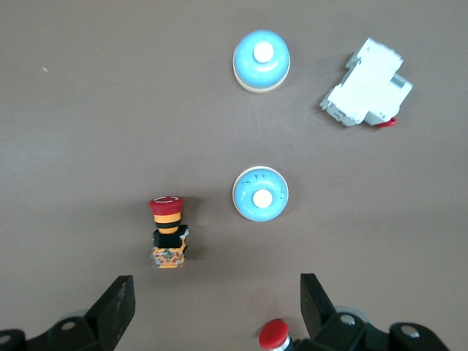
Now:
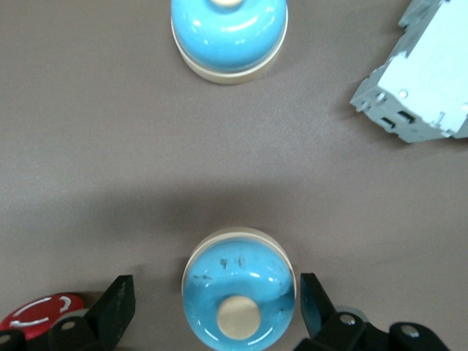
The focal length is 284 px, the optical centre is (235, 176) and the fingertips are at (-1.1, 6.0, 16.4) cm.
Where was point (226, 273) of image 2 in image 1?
[257, 180]
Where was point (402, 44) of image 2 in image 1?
[345, 77]
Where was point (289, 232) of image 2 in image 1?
[286, 169]
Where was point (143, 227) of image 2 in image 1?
[214, 163]
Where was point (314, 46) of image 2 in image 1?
[302, 76]
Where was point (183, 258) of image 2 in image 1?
[233, 179]
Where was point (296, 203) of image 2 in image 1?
[290, 154]
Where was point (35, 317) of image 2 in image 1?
[165, 200]
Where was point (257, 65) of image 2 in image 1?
[274, 85]
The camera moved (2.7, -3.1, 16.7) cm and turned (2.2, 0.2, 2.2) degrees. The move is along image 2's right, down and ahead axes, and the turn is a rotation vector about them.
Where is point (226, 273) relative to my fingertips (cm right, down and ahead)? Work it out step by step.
In image 1: (257, 180)
Lens distortion: small
Without the rotation = (257, 180) rotated by (-2.2, -0.2, -2.2) degrees = (256, 190)
Shift in y = 190 − 273 = -83 px
Pixels from centre = 190 − 176 = 14 px
Depth = (focal length × move down − pixels from centre × move ahead) / shift = (284 × (-3.1) − 14 × 16.7) / (-83) = (-880.4 − 233.8) / (-83) = -1114.2 / (-83) = 13.4 cm
Right of the camera = (x − centre x) × depth / focal length = (226 − 235) × 13.4 / 284 = -0.4 cm
Down from the camera = (y − centre y) × depth / focal length = (273 − 176) × 13.4 / 284 = 4.6 cm
Offset = (right, down, depth) − fingertips = (-0.4, 4.6, 13.4) − (-1.1, 6.0, 16.4) = (0.7, -1.4, -3.0) cm
Is that point where the fingertips would close? maybe
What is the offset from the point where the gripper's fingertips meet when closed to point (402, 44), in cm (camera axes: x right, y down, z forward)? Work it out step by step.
In image 1: (345, 77)
Lens distortion: small
Without the rotation = (345, 77) rotated by (-2.2, -0.2, -2.2) degrees = (339, 85)
Shift in x = 339 − 402 = -63 px
Pixels from centre = 339 − 235 = 104 px
Depth = (focal length × move right − pixels from centre × move ahead) / shift = (284 × 2.7 − 104 × 16.7) / (-63) = (766.8 − 1736.8) / (-63) = -970 / (-63) = 15.4 cm
Right of the camera ≈ 9.2 cm
Down from the camera ≈ -7.3 cm
Offset = (right, down, depth) − fingertips = (9.2, -7.3, 15.4) − (-1.1, 6.0, 16.4) = (10.3, -13.3, -1.0) cm
Is that point where the fingertips would close? no
